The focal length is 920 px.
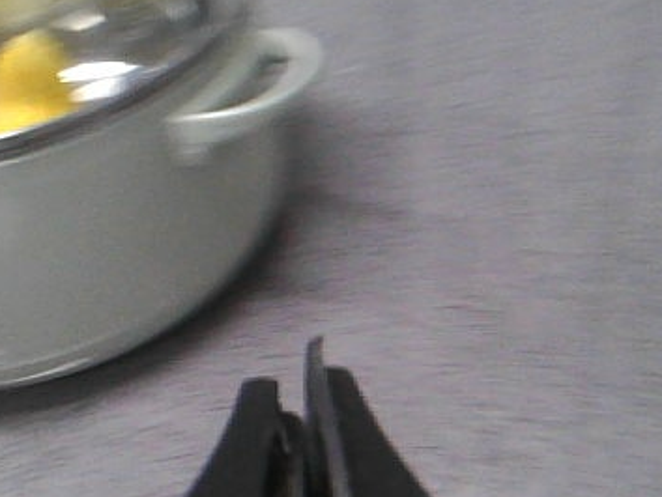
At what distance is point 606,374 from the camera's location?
406 mm

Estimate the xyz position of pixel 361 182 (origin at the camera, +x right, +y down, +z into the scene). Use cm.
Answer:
(1.7, -3.7, 51.8)

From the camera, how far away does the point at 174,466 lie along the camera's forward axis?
15.18 inches

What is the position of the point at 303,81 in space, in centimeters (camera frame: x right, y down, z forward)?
(-1.1, -6.8, 37.2)

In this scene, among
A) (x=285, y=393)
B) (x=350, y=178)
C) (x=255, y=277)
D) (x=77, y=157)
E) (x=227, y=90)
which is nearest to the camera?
(x=285, y=393)

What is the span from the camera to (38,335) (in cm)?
37.6

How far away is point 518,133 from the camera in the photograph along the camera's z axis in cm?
54.0

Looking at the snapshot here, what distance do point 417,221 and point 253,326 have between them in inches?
4.28

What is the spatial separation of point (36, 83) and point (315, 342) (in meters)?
0.19

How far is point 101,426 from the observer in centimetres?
40.3

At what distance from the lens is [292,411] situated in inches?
4.03

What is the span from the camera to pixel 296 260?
0.47m

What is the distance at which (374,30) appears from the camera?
64.1cm

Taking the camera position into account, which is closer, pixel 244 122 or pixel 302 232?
pixel 244 122

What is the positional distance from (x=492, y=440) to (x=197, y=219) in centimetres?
15.2

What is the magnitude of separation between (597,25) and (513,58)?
6.9 centimetres

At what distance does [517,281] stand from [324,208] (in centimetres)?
11.3

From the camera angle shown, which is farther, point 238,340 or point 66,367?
point 238,340

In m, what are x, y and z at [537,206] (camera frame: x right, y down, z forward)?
(0.108, -0.022, 0.490)

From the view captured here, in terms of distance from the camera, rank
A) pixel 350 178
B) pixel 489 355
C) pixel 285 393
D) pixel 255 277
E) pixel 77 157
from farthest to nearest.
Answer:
pixel 350 178, pixel 255 277, pixel 489 355, pixel 77 157, pixel 285 393

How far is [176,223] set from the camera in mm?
382

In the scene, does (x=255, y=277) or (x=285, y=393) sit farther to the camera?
(x=255, y=277)

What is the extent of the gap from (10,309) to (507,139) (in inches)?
11.86
